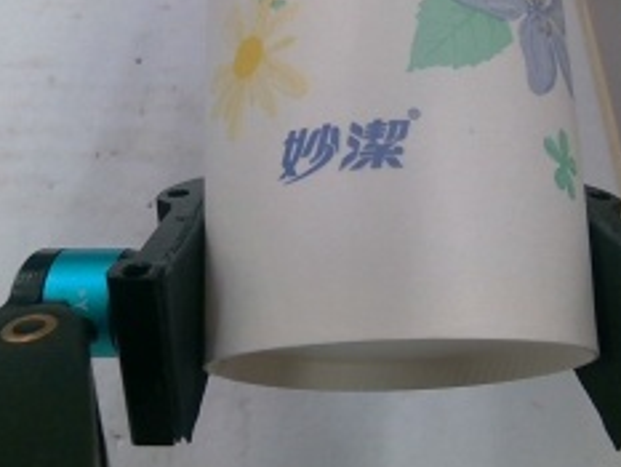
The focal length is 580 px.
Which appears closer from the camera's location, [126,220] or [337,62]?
[337,62]

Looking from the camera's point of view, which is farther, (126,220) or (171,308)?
(126,220)

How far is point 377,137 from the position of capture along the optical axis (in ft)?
0.20

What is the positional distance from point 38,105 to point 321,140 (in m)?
0.21

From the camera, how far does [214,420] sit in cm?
18.4

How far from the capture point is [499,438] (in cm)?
18.5

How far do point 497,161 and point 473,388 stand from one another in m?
0.15

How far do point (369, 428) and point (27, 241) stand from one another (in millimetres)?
134

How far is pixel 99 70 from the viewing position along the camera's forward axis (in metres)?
0.24

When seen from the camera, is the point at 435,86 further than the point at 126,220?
No

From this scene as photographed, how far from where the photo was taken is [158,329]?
6.4 centimetres

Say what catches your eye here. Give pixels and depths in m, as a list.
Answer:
- cup [393,132]: 0.059 m

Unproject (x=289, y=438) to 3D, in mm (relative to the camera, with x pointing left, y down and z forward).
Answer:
(7, 64, 183)

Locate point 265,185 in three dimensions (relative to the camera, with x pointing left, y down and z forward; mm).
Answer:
(5, -5, 64)

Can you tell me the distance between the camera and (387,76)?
0.198 ft

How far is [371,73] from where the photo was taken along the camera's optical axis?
6.1 cm

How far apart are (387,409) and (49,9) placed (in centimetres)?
21.8

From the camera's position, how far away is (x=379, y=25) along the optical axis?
0.201ft
